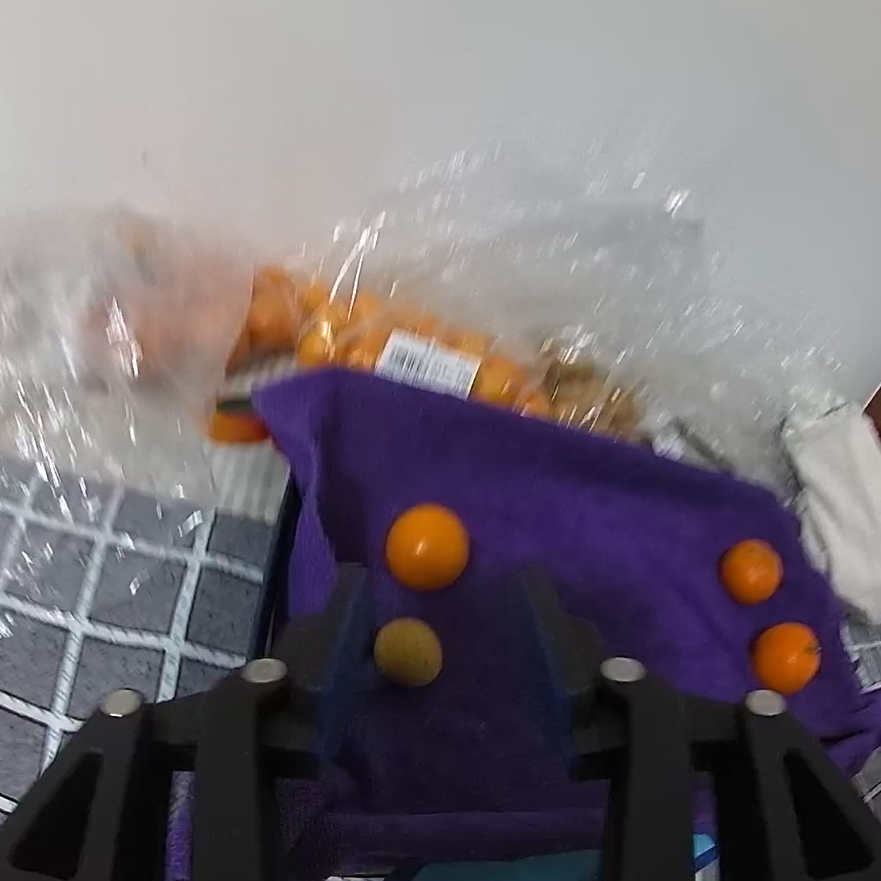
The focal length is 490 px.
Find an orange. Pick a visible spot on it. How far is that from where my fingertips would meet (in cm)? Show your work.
Where the fingertips would meet: pixel (441, 580), depth ≈ 13.1 cm
Orange: pixel (425, 548), depth ≈ 18.8 cm
Ahead = object depth - fingertip depth = 18.8 - 13.1 = 5.7 cm
Right of the fingertips ≈ -0.6 cm
Down from the fingertips ≈ 0.2 cm
Distance = sqrt(ahead^2 + right^2 + down^2) = sqrt(5.7^2 + (-0.6)^2 + 0.2^2) = 5.7 cm
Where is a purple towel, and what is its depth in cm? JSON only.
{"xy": [452, 768], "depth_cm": 14.8}
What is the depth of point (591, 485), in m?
0.281
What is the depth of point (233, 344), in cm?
21.8
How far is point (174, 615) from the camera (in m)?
0.154
